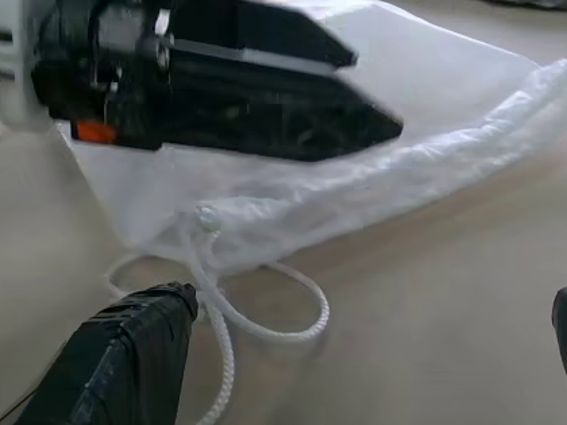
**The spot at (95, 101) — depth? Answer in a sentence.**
The camera is separated from the spot at (95, 101) by 14.1 centimetres.

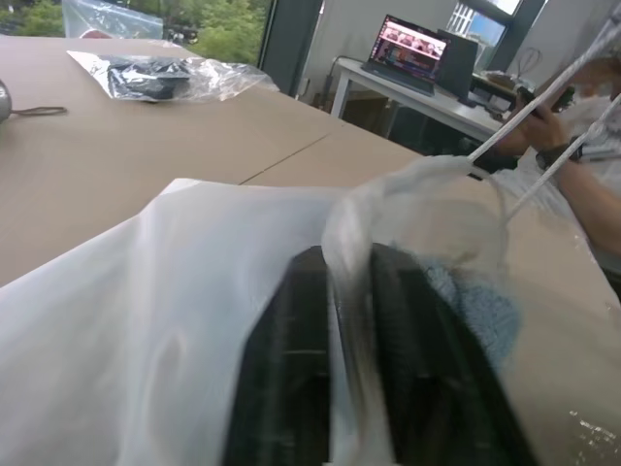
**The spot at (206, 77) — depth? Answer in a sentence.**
The camera is separated from the spot at (206, 77) by 52.6 centimetres.

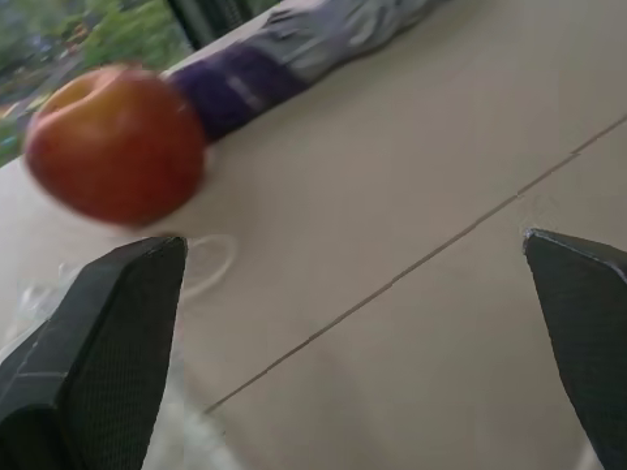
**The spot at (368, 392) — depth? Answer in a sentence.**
The camera is separated from the spot at (368, 392) by 15.6 centimetres.

